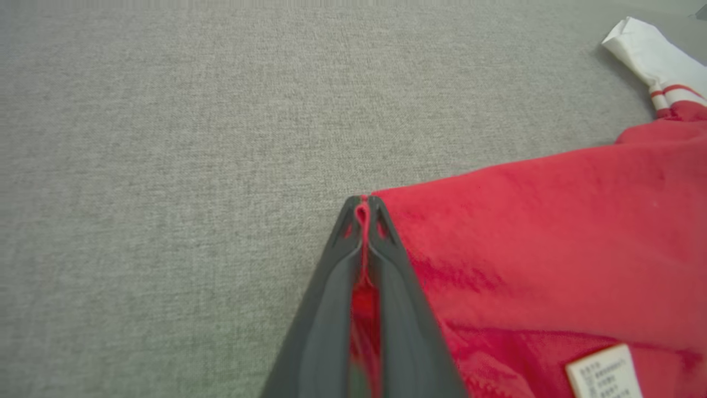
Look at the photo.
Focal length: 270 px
> camera to the spot at column 576, row 211 distance pls
(in cm) Round it. Just the number.
11
> For the spot at column 191, row 144 and the spot at column 410, row 26, whose distance to the camera is larger?
spot at column 410, row 26
> depth of the spot at column 494, row 145
(in cm) Round it. Just the number.
14
> what depth is the spot at column 102, row 290 at
(in cm) Round it. Just the number.
9
